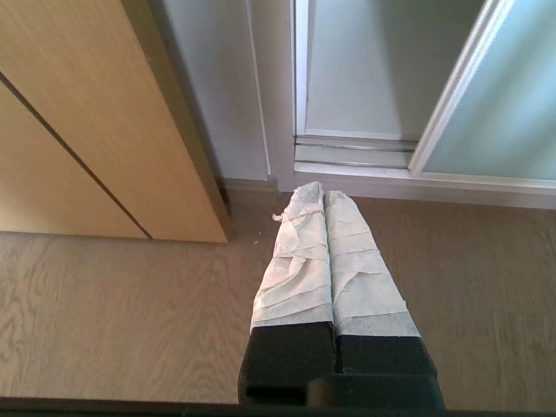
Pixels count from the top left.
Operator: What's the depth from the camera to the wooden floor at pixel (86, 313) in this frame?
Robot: 697 millimeters
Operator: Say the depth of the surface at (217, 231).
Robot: 679 millimeters
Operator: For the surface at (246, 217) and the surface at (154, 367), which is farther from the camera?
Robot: the surface at (246, 217)
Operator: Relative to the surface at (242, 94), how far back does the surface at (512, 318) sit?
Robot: 147 millimeters
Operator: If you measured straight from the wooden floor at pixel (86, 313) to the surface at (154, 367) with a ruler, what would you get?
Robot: 170 millimeters
